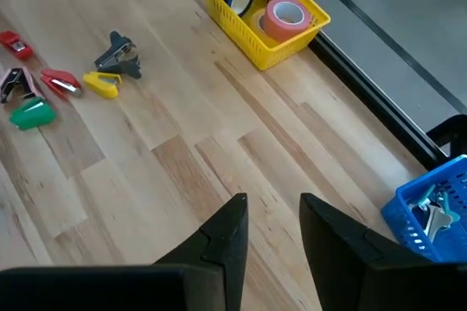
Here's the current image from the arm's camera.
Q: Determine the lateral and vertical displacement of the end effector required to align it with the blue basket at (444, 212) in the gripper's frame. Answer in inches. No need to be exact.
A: Right by 8 in / down by 5 in.
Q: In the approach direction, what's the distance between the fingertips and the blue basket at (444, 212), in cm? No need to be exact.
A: 18 cm.
